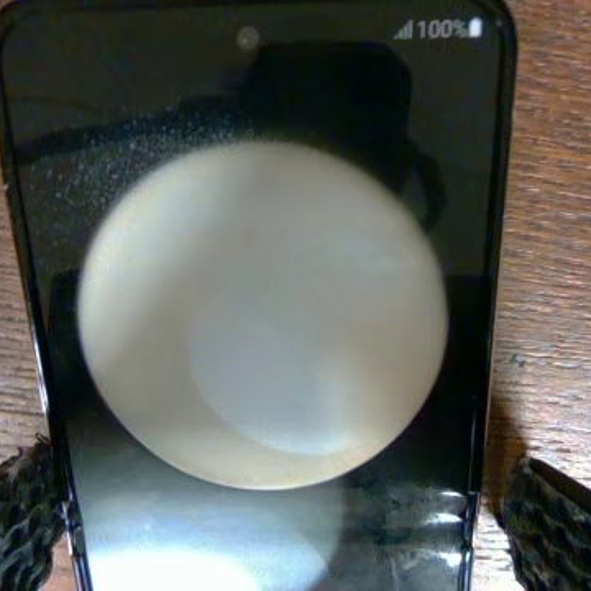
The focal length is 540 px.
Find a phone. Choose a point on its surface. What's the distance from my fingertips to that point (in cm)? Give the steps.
Where the fingertips would meet: pixel (289, 485), depth ≈ 9.5 cm
Phone: pixel (138, 81), depth ≈ 7.6 cm
Forward = object depth - fingertip depth = 7.6 - 9.5 = -1.9 cm
Right of the fingertips ≈ -2.1 cm
Down from the fingertips ≈ -6.4 cm
Straight-line distance = sqrt(forward^2 + right^2 + down^2) = sqrt((-1.9)^2 + (-2.1)^2 + (-6.4)^2) = 7.0 cm
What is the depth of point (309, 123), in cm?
7.7
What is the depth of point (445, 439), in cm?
9.1
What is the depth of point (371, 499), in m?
0.093
